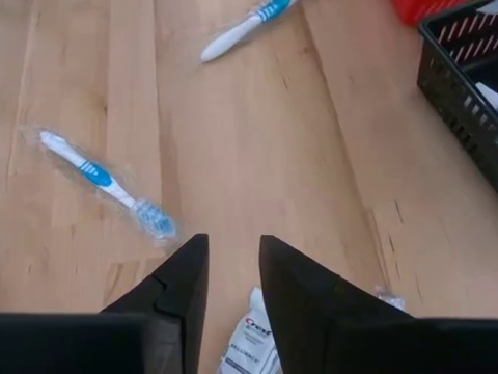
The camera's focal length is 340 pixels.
If this photo were cropped to just its right half, would most of the black bin at [481, 47] survive the crop?
Answer:
yes
Assuming grippers parked at each side edge of the image and the closer one picks things up, will the left gripper pick up the black bin at [481, 47]?
Answer:
no
